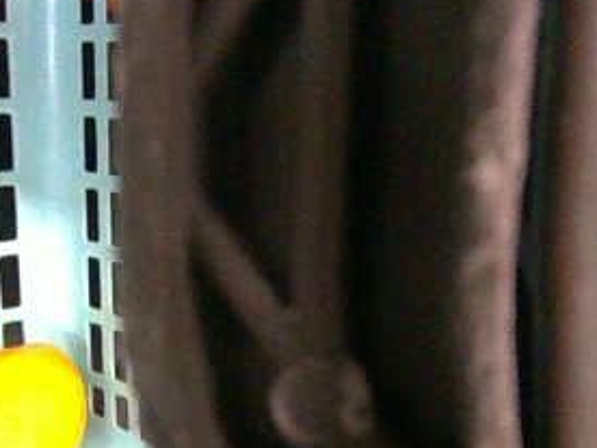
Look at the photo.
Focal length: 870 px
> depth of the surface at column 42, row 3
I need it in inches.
12.7 in.
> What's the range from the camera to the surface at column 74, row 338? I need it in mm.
338 mm.
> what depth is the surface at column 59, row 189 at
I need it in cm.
33.1 cm.
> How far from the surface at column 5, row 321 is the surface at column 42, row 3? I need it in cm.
11.8 cm.
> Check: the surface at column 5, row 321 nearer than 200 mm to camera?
No.
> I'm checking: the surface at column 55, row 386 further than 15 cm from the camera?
Yes.
